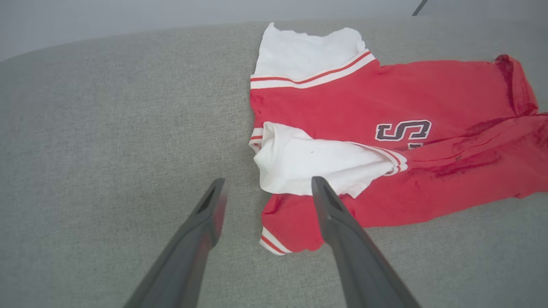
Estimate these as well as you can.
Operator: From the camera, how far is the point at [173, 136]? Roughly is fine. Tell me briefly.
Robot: Somewhere near 231 millimetres.
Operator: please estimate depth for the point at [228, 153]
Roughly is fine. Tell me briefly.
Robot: 228 millimetres.
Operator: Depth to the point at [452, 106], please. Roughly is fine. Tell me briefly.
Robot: Around 267 millimetres.
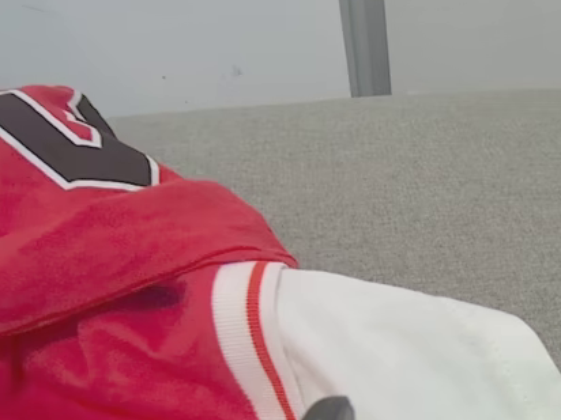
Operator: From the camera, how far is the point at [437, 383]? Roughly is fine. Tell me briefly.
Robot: Somewhere near 186 millimetres.
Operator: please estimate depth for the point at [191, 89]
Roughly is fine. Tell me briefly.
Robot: 676 millimetres.
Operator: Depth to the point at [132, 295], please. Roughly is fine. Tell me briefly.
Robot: Around 215 millimetres.
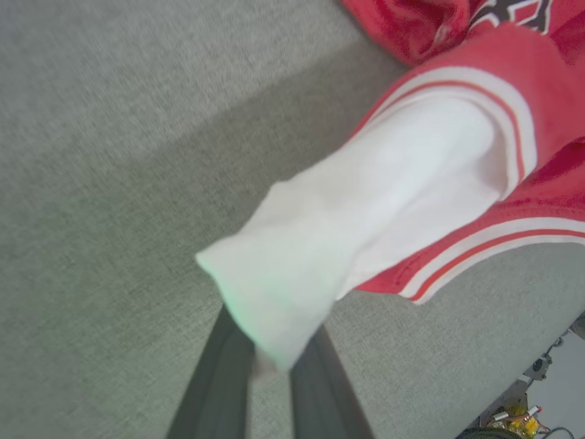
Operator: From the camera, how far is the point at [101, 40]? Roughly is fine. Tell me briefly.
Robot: Somewhere near 114 millimetres.
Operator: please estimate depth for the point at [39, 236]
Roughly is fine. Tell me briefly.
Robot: 116 millimetres.
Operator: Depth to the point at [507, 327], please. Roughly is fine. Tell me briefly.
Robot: Around 219 millimetres.
